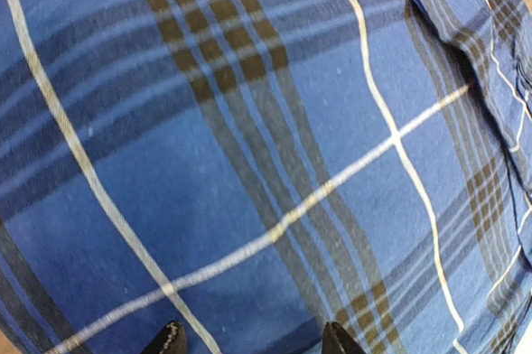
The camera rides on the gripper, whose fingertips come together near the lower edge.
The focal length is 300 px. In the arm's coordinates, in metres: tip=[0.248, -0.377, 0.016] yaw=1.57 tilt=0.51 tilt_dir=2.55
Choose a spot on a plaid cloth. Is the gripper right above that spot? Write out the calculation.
Plaid cloth: at (254, 149)
Going straight down, the gripper lands at: (253, 336)
Gap right in the image ≈ -0.001 m
Gap up in the image ≈ 0.062 m
Image right, in the arm's axes = (cos(yaw), sin(yaw)) = (cos(1.57), sin(1.57)) = (0.001, 1.000)
Image up, in the arm's axes = (-sin(yaw), cos(yaw)) = (-1.000, 0.001)
Move = gap right · image right + gap up · image up = -0.001 · (0.001, 1.000) + 0.062 · (-1.000, 0.001) = (-0.062, -0.001) m
Target = tip + move = (0.248, -0.377) + (-0.062, -0.001) = (0.186, -0.378) m
Length of the move = √((-0.062)² + (-0.001)²) = 0.062 m
Lined up (within 0.02 m)? 0.062 ≥ 0.02, so no
